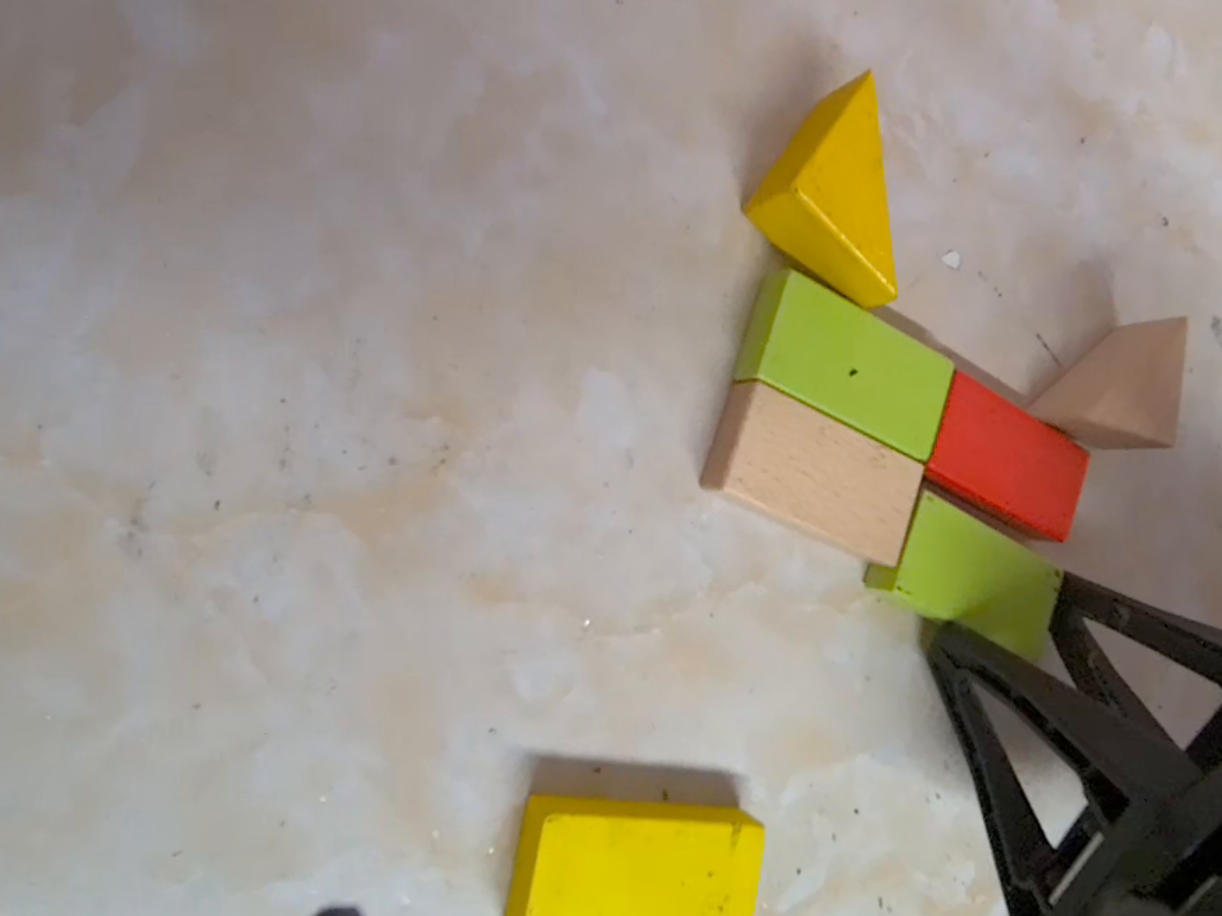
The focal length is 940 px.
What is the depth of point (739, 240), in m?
0.261
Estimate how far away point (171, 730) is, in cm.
19.7
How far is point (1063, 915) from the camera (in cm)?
22.4
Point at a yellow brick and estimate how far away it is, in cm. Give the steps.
Position in the image: (630, 877)
Edge pixels: (514, 872), (757, 890)
Apparent span = sqrt((757 - 514)^2 + (890 - 872)^2) = 244 px
Physical span: about 6.2 cm
Distance from the camera = focal length * physical span / apparent span = 940 * 6.2 / 244 = 23.9 cm
